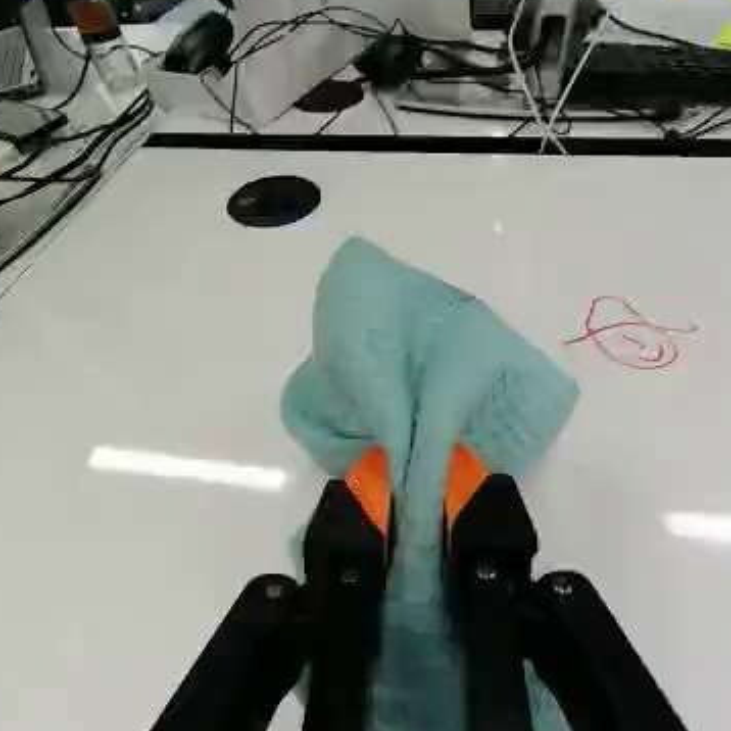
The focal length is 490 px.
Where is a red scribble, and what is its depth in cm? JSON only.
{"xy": [654, 350], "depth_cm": 32.9}
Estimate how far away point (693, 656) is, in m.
0.215
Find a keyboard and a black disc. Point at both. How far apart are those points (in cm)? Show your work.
Keyboard: pixel (627, 76), depth ≈ 52.0 cm
Black disc: pixel (268, 203), depth ≈ 45.4 cm
Difference in the image plane ≈ 39.9 cm
Depth difference = 52.0 - 45.4 = 6.6 cm
Total distance = √(difference in the image plane² + depth difference²) = √(39.9² + 6.6²) = 40.4 cm
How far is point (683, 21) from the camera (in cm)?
70.3
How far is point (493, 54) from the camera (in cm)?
62.8
